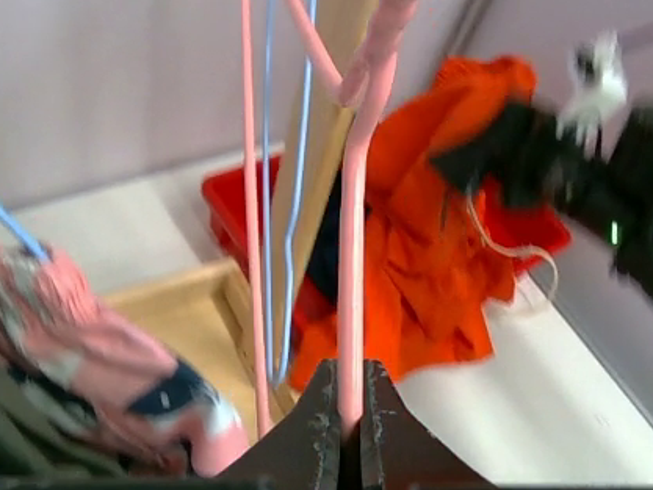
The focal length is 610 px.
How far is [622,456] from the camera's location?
2.439ft

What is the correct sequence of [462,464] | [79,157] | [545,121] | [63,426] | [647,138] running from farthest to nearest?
1. [79,157]
2. [545,121]
3. [647,138]
4. [63,426]
5. [462,464]

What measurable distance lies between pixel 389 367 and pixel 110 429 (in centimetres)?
41.5

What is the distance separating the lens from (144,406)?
0.827 feet

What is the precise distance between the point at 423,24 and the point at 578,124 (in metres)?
0.44

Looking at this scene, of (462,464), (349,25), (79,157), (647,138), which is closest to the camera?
(462,464)

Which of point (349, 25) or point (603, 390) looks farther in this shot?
point (603, 390)

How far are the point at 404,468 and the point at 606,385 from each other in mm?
833

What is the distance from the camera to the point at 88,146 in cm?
73.0

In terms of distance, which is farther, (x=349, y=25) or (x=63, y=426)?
(x=349, y=25)

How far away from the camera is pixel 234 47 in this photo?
2.411ft

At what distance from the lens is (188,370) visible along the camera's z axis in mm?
247

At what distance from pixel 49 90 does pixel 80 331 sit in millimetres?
478

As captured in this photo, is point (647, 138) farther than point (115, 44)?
No

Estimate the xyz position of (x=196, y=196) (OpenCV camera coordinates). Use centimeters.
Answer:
(-17.0, -6.3, 82.6)

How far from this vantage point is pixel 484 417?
0.73 metres

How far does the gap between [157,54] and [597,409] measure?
69.2 centimetres

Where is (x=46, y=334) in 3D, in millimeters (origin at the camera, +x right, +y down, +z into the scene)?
(-115, 37, 255)

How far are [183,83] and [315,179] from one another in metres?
0.36

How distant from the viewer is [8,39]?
1.909 ft

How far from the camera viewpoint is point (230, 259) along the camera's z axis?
0.71 metres

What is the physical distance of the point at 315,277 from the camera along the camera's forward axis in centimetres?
77.3

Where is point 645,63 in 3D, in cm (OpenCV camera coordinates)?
(39.1, -22.2, 74.0)
